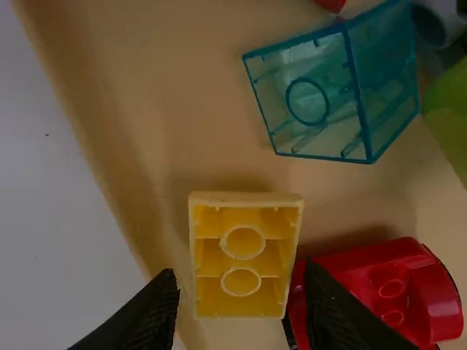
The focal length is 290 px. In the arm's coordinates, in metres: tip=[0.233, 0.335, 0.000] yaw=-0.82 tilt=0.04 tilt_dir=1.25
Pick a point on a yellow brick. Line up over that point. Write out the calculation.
Yellow brick: at (244, 291)
Where the gripper would land: (241, 281)
Offset right in the image ≈ 0.000 m
Offset up in the image ≈ -0.001 m
Image right, in the arm's axes = (cos(yaw), sin(yaw)) = (cos(-0.82), sin(-0.82)) = (0.682, -0.731)
Image up, in the arm's axes = (-sin(yaw), cos(yaw)) = (0.731, 0.682)
Move = offset right × image right + offset up × image up = 0.000 × (0.682, -0.731) + (-0.001) × (0.731, 0.682) = (-0.001, -0.001) m
New position = tip + move = (0.233, 0.335) + (-0.001, -0.001) = (0.232, 0.334) m
Length of the move = √((-0.001)² + (-0.001)²) = 0.001 m
Lined up already (within 0.02 m)? 0.001 < 0.02, so yes
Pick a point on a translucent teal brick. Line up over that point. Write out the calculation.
Translucent teal brick: at (313, 103)
Where the gripper would land: (241, 281)
Offset right in the image ≈ 0.019 m
Offset up in the image ≈ 0.058 m
Image right, in the arm's axes = (cos(yaw), sin(yaw)) = (cos(-0.82), sin(-0.82)) = (0.682, -0.731)
Image up, in the arm's axes = (-sin(yaw), cos(yaw)) = (0.731, 0.682)
Move = offset right × image right + offset up × image up = 0.019 × (0.682, -0.731) + 0.058 × (0.731, 0.682) = (0.055, 0.026) m
New position = tip + move = (0.233, 0.335) + (0.055, 0.026) = (0.288, 0.361) m
Length of the move = √(0.055² + 0.026²) = 0.061 m
Lined up already (within 0.02 m)? 0.061 ≥ 0.02, so no
